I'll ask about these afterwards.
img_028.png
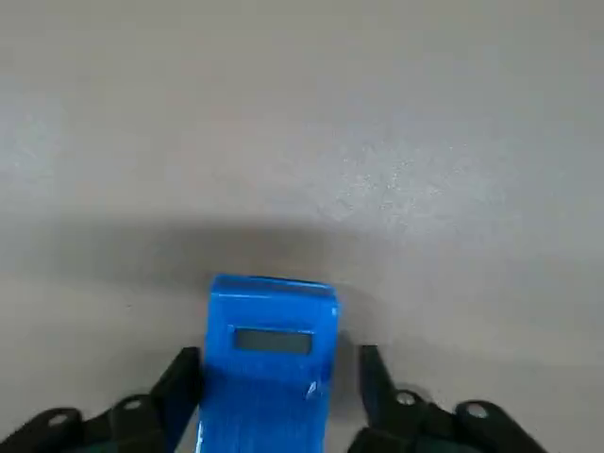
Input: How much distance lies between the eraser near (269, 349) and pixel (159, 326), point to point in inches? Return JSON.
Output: {"result_in": 2.7}
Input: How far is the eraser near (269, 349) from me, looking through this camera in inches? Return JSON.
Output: {"result_in": 5.4}
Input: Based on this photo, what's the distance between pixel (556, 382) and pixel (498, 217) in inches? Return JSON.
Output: {"result_in": 3.3}
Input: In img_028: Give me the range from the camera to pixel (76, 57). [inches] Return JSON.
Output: {"result_in": 6.8}
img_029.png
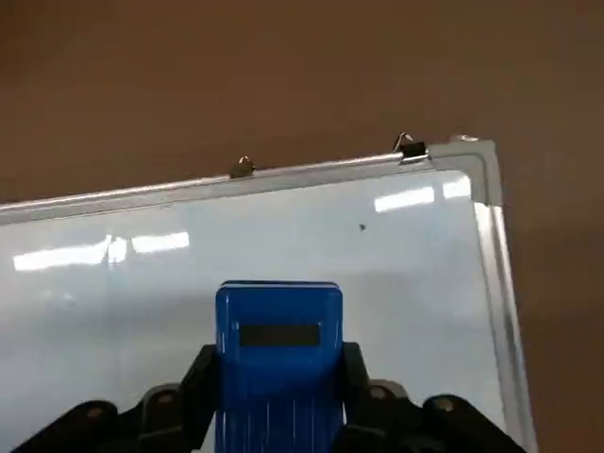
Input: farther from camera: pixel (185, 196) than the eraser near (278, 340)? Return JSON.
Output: {"result": true}
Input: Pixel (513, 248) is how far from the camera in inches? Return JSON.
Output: {"result_in": 10.0}
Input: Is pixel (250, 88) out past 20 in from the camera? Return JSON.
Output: {"result": false}
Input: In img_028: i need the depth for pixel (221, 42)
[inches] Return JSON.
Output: {"result_in": 6.8}
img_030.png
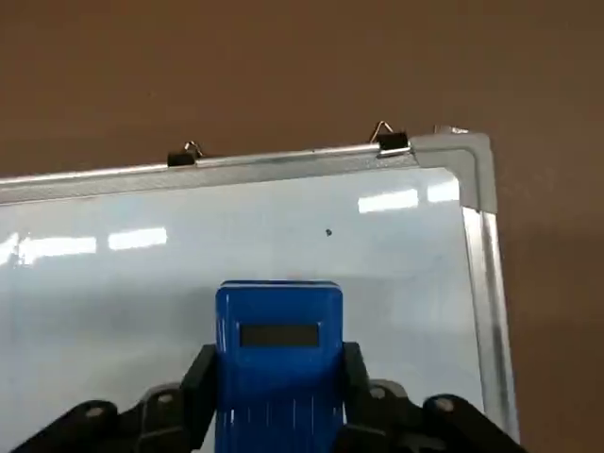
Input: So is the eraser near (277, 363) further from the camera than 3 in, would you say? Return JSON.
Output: {"result": true}
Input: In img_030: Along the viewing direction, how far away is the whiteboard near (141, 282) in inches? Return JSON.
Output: {"result_in": 8.2}
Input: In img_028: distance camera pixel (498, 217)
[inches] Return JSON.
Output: {"result_in": 6.8}
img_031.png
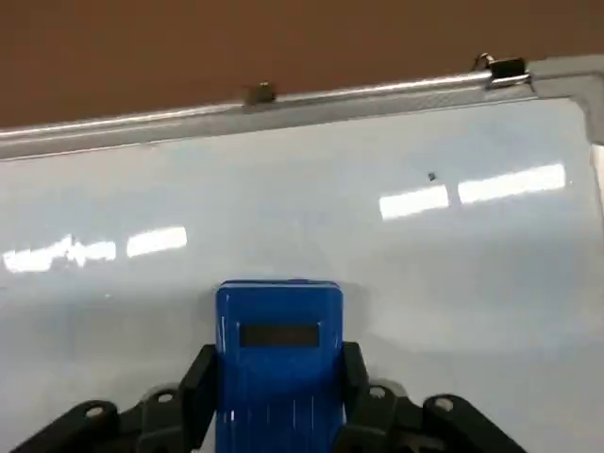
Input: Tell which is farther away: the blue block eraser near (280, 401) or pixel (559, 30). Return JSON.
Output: {"result": "pixel (559, 30)"}
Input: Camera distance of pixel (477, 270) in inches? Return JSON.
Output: {"result_in": 6.9}
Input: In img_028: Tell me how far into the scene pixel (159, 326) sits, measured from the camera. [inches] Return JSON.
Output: {"result_in": 6.9}
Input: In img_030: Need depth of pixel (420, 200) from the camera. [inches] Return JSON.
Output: {"result_in": 8.2}
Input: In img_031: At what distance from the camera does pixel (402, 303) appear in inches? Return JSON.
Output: {"result_in": 6.9}
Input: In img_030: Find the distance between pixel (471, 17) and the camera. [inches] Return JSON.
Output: {"result_in": 8.7}
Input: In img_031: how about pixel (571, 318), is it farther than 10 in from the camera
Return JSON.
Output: {"result": false}
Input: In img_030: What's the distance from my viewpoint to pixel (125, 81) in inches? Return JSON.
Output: {"result_in": 9.0}
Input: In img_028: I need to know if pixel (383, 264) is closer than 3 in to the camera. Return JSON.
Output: {"result": false}
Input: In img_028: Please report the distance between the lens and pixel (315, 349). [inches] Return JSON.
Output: {"result_in": 5.5}
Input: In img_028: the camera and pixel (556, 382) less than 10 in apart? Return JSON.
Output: {"result": true}
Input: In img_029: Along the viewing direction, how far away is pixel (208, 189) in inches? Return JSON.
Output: {"result_in": 10.2}
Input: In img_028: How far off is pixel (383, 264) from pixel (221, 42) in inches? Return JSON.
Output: {"result_in": 5.1}
